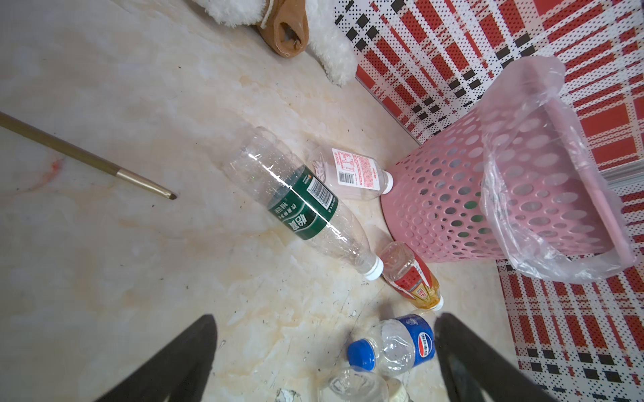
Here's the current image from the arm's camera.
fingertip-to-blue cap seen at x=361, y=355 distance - 0.202 meters
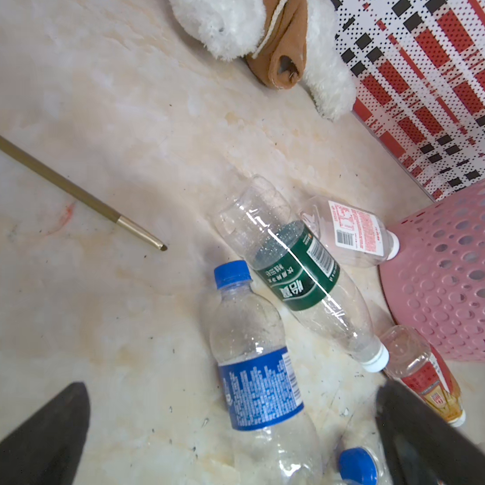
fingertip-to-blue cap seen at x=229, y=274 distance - 0.152 meters
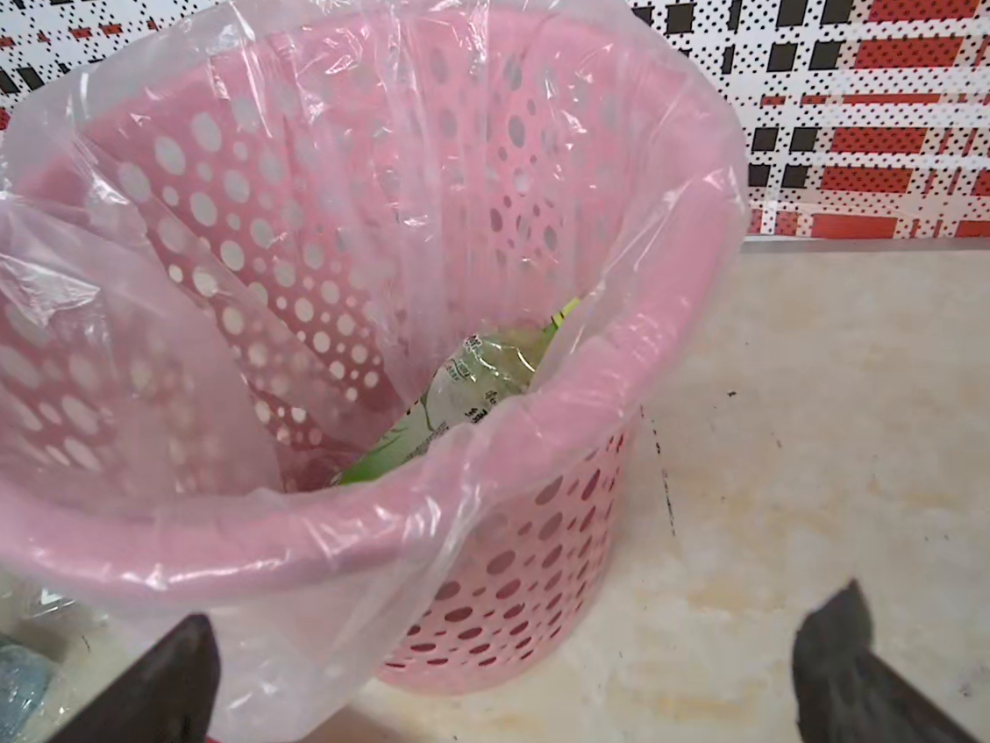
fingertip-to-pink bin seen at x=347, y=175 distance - 0.274 meters
